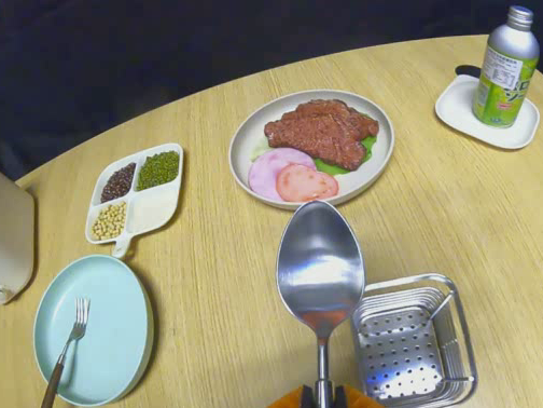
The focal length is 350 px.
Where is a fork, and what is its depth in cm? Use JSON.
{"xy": [83, 304], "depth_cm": 37.5}
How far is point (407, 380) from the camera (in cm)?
28.3
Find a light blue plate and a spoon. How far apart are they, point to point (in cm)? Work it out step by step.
Light blue plate: at (107, 358), depth ≈ 33.8 cm
Spoon: at (318, 253), depth ≈ 16.4 cm
Difference across the image ≈ 29.0 cm
Depth difference = 33.8 - 16.4 = 17.4 cm
Distance = √(difference across the image² + depth difference²) = √(29.0² + 17.4²) = 33.8 cm
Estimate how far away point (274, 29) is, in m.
0.528
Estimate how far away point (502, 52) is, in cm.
29.8
